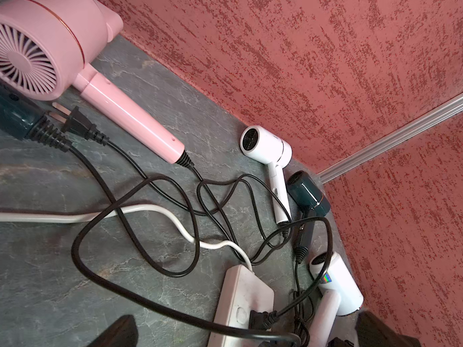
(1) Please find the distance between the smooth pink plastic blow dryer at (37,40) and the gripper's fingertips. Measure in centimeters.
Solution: about 26.1 cm
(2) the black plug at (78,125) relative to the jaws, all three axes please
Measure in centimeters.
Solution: left by 17.1 cm / up by 4.5 cm / forward by 17.4 cm
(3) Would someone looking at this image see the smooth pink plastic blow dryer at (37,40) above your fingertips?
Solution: yes
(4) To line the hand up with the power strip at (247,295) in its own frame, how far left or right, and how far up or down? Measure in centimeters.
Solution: right by 0.2 cm / down by 15.3 cm
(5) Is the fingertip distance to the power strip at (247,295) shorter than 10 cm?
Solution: no
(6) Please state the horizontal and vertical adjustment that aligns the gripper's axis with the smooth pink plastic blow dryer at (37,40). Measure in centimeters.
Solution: left by 17.3 cm / up by 11.3 cm
